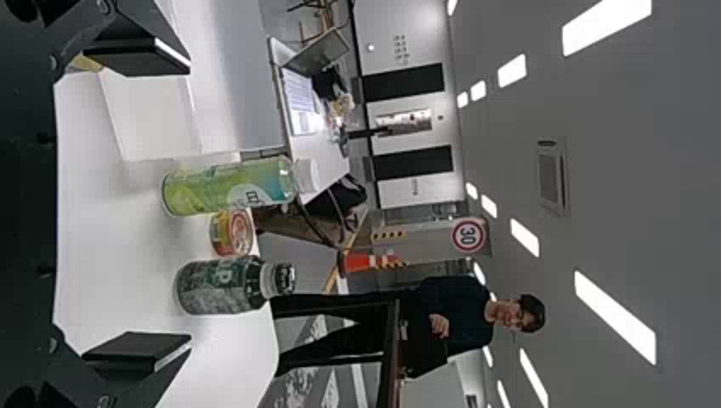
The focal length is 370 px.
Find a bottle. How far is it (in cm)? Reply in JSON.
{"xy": [264, 182], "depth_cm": 41.9}
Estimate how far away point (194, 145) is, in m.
0.345
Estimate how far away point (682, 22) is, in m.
2.185
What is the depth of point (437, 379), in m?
1.340
